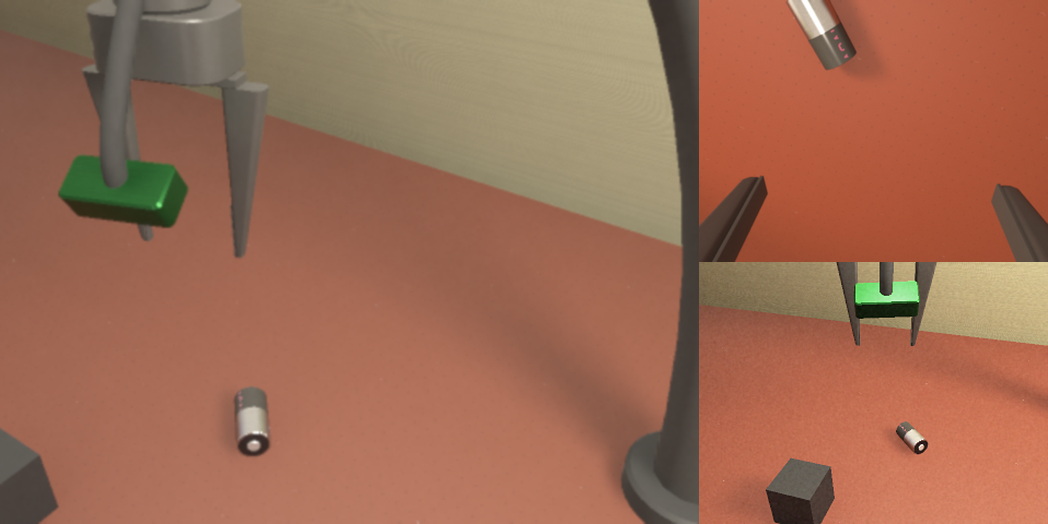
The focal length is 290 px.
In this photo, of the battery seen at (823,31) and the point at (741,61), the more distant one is the point at (741,61).
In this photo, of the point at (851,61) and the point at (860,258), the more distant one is the point at (860,258).
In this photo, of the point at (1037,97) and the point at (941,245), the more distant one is the point at (941,245).
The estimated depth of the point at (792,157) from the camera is 26.8 cm.
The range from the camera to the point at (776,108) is 24.3 cm.
